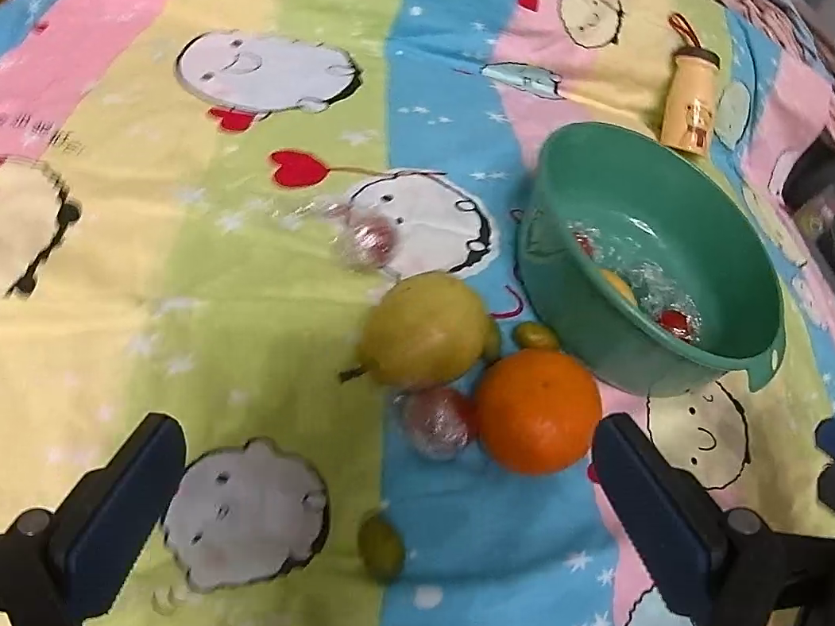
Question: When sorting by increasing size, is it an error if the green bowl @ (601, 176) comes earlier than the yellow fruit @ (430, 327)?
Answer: yes

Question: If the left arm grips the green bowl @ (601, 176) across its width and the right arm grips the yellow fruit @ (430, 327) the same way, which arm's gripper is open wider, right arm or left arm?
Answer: left arm

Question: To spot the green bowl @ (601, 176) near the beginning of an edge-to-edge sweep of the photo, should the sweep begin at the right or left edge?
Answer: right

